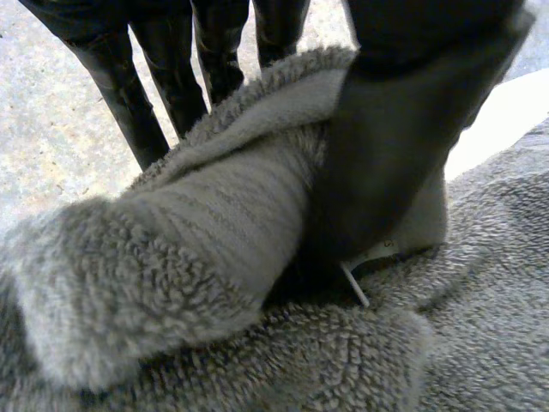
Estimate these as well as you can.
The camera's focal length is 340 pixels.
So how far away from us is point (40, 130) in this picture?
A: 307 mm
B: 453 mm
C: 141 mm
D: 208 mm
B

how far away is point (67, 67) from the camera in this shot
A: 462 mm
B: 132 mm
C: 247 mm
A

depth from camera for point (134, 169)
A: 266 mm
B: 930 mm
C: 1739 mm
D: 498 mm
D

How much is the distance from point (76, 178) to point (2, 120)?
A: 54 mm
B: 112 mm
B

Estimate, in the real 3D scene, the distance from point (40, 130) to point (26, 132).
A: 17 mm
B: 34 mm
A

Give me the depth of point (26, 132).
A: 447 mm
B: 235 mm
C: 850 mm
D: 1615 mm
A

